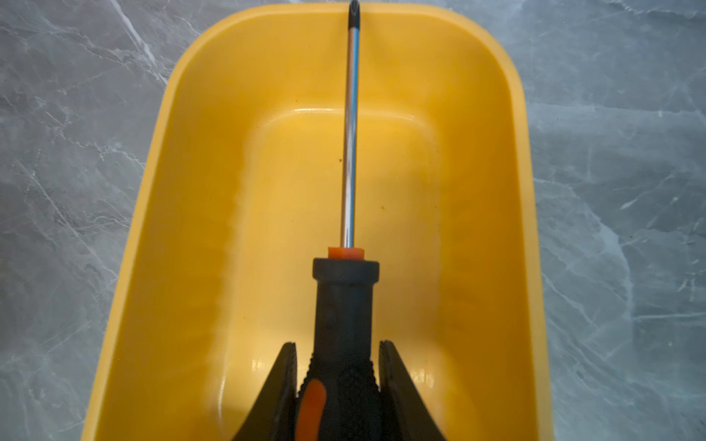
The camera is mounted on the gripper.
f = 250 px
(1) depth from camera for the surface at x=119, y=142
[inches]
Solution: 7.6 inches
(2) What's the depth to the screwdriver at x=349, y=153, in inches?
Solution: 4.1 inches
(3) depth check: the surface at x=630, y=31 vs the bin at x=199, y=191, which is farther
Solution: the surface at x=630, y=31
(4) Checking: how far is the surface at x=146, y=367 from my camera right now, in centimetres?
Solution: 11.2 centimetres
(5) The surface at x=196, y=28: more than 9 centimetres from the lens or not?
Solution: yes
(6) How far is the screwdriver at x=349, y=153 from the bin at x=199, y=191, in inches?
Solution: 3.5 inches
